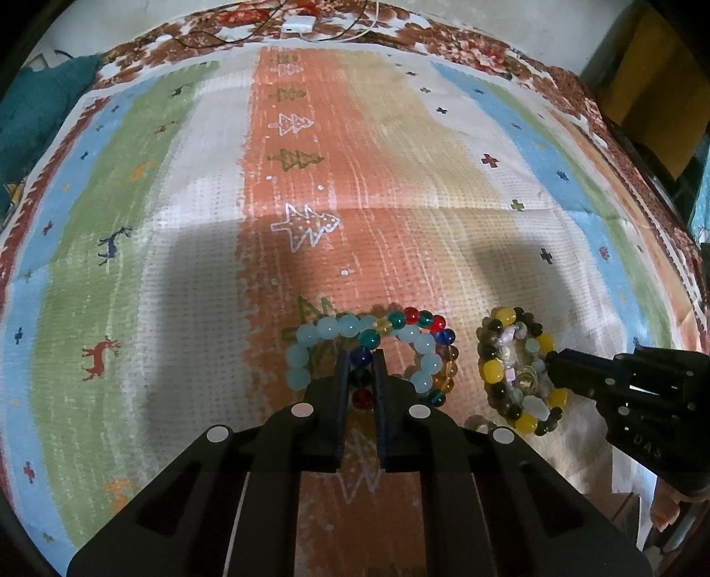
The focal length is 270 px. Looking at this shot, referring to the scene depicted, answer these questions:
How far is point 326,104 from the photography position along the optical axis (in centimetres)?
23.8

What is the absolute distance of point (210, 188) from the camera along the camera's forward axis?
0.534 ft

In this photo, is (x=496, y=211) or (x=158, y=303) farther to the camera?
(x=496, y=211)

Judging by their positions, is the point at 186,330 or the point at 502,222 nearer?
the point at 186,330

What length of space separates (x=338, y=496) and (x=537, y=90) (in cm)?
98.7

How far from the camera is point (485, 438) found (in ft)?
0.212

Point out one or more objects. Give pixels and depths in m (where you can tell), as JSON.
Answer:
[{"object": "pale-blue bead bracelet", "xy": [330, 327]}, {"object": "teal cloth", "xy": [40, 106]}, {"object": "striped cloth", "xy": [399, 177], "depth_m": 0.199}, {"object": "multicoloured glass-bead bracelet", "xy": [439, 331]}]

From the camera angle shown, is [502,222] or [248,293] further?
[502,222]

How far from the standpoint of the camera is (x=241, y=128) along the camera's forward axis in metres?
0.200

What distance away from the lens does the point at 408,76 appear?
0.317m

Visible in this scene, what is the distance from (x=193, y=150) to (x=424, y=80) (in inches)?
13.76

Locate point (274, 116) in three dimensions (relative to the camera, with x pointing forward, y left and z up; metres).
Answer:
(0.215, 0.082, 0.171)

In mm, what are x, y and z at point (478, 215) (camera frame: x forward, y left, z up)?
(197, -94, 62)

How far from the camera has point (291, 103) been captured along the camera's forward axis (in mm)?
230

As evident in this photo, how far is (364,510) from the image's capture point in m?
0.099

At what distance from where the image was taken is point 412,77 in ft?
1.041

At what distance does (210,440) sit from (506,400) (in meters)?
0.150

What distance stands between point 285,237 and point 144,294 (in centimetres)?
9.5
